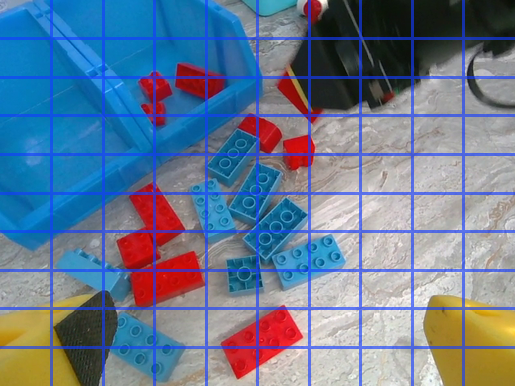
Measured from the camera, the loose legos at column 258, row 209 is 13 in away.
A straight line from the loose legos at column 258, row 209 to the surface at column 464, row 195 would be 9 in long.
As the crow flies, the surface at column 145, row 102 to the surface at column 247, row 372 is 14 in.
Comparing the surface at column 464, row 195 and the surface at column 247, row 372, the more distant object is the surface at column 464, row 195.
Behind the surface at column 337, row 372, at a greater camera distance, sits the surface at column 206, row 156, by 5 in.
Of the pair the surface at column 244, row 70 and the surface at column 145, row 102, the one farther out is the surface at column 145, row 102.
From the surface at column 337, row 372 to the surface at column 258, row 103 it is 13 in.
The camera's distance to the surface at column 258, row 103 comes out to 17 in.
